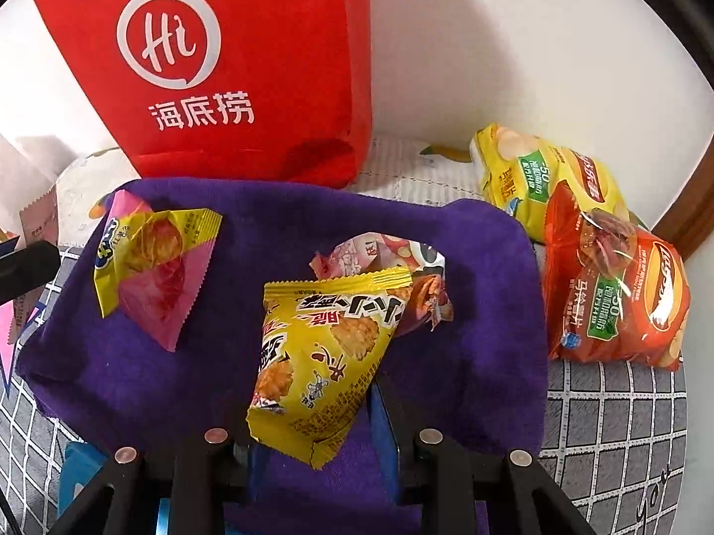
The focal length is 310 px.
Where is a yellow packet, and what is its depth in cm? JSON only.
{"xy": [323, 355], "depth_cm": 9.4}
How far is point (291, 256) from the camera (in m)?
0.208
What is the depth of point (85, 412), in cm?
15.6
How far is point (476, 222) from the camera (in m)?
0.176
